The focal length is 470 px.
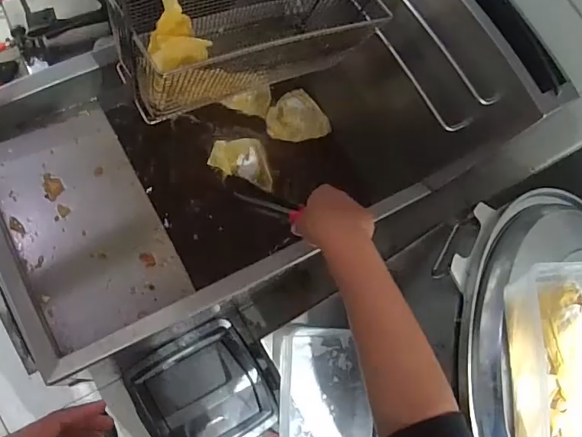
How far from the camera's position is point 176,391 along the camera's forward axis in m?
0.875

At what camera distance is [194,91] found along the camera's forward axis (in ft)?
1.788

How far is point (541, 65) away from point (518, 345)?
343 millimetres

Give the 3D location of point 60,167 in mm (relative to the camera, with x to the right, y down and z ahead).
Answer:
(-326, -81, 619)

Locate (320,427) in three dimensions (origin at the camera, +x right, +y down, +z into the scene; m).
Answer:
(0.070, 0.390, 0.836)

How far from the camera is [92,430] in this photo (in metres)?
0.287

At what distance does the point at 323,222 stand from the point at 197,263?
0.915 ft

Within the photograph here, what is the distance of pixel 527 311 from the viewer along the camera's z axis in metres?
0.480

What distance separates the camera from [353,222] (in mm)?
498

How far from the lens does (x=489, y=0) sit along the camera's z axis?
54.3cm

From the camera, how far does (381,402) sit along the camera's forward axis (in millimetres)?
403

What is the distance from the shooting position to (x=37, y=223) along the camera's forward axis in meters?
0.572

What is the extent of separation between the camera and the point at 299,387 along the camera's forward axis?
2.763ft

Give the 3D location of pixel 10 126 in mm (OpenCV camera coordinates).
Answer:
(-422, -156, 626)
